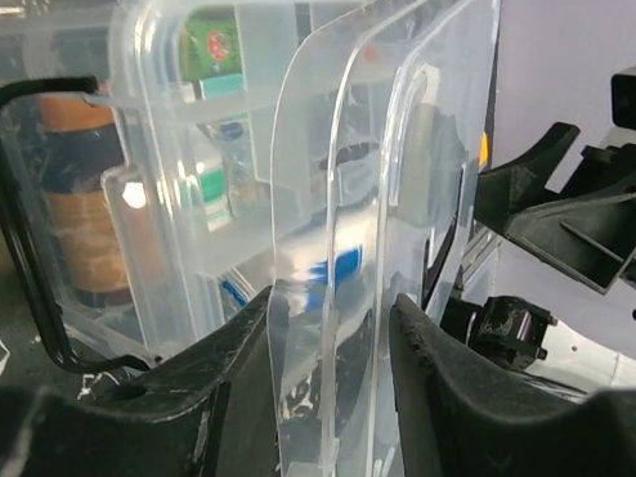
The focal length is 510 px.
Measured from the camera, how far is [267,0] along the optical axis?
0.513 feet

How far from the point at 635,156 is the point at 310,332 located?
11.86 inches

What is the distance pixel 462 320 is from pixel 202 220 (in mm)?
548

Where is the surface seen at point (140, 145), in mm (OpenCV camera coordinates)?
(-47, -24, 135)

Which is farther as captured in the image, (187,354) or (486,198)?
(486,198)

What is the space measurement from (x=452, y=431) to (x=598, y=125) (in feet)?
2.609

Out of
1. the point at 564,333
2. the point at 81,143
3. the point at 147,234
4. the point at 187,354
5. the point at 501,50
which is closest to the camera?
the point at 187,354

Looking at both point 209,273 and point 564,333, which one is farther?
point 564,333

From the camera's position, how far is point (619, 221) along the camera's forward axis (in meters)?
0.293

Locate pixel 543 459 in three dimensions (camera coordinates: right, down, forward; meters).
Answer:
(0.019, 0.018, 0.041)

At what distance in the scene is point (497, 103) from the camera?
0.789 m

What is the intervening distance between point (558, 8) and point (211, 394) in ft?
2.614

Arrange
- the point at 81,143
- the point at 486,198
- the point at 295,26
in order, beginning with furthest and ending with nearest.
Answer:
the point at 486,198, the point at 81,143, the point at 295,26

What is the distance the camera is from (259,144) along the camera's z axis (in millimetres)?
167

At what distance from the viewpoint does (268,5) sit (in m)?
0.157

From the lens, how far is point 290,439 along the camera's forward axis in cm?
14.2

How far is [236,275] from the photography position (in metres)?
0.171

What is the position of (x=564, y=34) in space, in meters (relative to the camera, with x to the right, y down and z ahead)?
(0.354, -0.294, 0.701)

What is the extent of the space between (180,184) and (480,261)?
76.8 cm

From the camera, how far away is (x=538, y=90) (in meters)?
0.751

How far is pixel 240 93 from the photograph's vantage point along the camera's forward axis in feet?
0.509

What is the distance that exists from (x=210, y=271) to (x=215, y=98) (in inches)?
2.08

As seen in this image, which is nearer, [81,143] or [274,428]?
[274,428]
